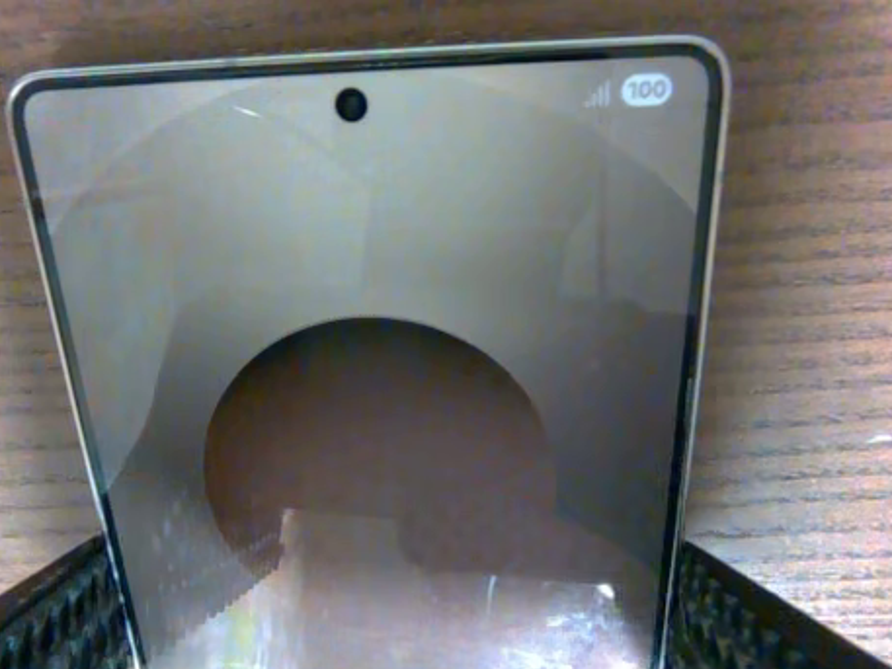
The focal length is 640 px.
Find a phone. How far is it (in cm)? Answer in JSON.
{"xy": [387, 371], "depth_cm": 7.8}
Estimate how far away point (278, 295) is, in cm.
7.5
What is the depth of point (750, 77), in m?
0.071
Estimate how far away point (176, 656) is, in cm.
9.5
